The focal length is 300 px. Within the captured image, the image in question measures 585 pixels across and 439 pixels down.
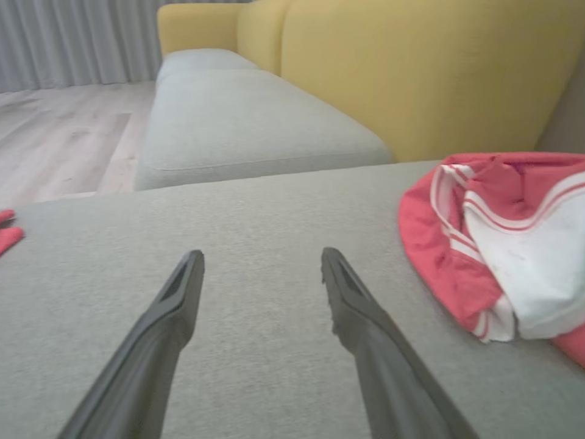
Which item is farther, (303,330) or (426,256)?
(426,256)

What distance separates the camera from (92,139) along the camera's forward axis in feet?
5.245

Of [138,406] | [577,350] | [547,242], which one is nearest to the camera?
[138,406]

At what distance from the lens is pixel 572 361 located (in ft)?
0.686

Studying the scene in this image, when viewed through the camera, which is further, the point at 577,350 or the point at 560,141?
the point at 560,141

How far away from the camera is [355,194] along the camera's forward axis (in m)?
0.381

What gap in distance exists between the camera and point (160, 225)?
12.25 inches

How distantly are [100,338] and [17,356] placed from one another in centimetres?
5.6

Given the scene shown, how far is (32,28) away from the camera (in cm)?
263.6

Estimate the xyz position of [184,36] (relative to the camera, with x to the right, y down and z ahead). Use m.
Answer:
(-0.872, -1.492, 2.375)

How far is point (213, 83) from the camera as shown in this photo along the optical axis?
3.495 feet

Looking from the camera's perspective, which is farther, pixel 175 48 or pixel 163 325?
pixel 175 48

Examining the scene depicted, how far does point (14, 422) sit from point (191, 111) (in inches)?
29.05

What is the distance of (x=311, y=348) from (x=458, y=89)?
601 mm

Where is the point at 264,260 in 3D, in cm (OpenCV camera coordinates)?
(-2.5, 3.7, 26.7)

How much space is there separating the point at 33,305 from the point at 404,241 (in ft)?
1.061

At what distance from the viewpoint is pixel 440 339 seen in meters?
0.214

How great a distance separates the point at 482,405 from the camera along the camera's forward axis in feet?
0.596

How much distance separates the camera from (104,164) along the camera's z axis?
4.333ft

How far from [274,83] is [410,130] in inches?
24.30

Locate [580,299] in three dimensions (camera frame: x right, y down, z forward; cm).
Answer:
(18.3, 5.1, 19.8)

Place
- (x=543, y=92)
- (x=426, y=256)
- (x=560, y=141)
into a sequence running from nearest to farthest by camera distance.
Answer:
(x=426, y=256) < (x=543, y=92) < (x=560, y=141)

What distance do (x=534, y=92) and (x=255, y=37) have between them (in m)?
1.665
